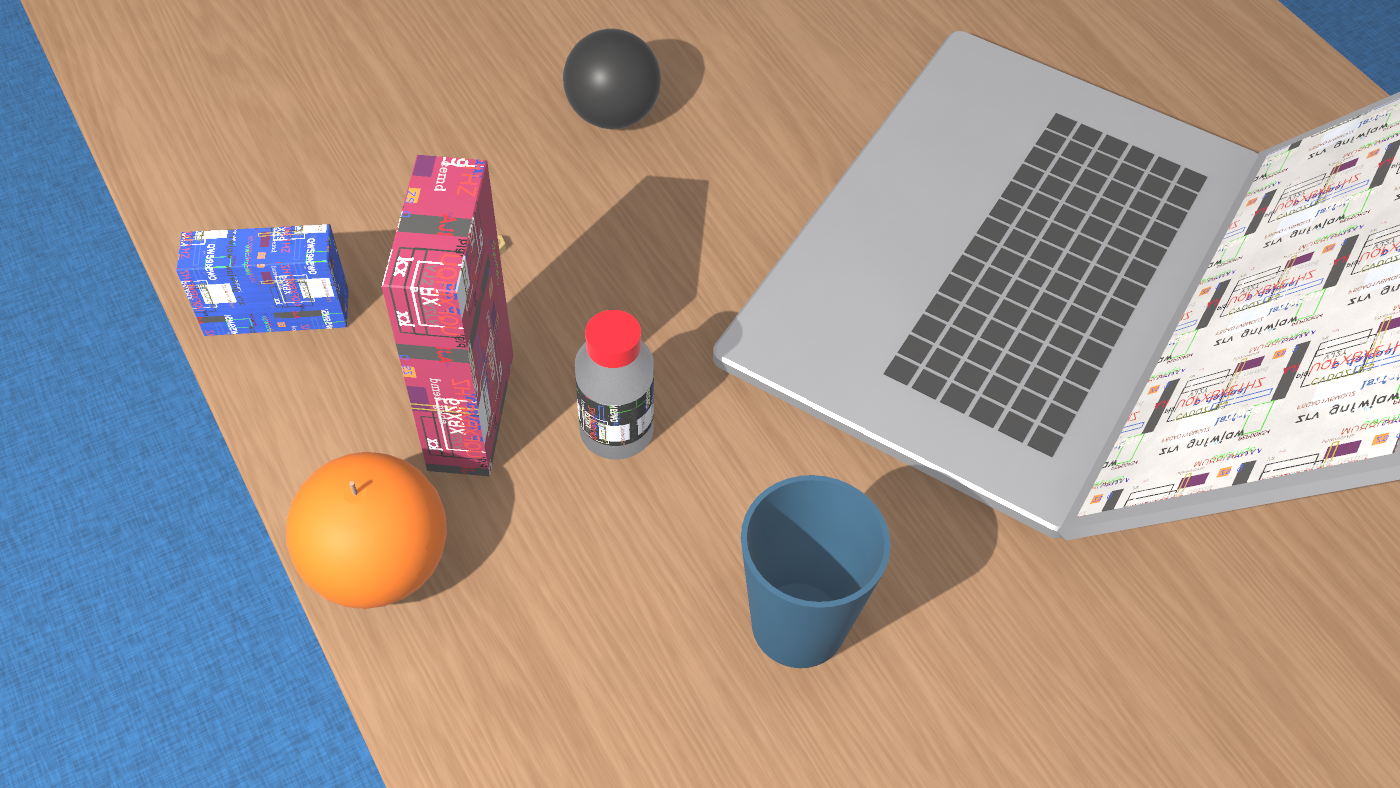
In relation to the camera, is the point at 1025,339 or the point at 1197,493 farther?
the point at 1025,339

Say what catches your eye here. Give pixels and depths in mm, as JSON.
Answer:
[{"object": "bottle", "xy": [615, 386], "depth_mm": 781}]

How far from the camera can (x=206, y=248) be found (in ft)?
2.745

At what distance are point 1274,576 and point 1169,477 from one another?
106 mm

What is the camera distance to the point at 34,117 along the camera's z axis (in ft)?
7.236

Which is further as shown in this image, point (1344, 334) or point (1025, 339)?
point (1025, 339)

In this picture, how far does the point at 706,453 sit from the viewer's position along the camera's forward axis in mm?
843

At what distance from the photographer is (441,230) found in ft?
2.324

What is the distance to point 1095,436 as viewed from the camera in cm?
84.4

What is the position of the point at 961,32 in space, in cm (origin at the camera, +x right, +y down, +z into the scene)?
(19.0, -26.3, 103.9)

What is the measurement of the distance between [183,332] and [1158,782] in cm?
62.2

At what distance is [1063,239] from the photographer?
0.928 meters

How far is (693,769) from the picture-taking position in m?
0.735

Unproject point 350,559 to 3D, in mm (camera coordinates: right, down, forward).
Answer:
(-177, 84, 725)

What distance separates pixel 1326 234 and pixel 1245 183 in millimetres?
141

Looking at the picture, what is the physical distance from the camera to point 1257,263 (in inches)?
34.01

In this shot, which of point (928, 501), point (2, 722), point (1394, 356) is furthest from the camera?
point (2, 722)

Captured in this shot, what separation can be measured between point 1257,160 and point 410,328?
0.598 meters
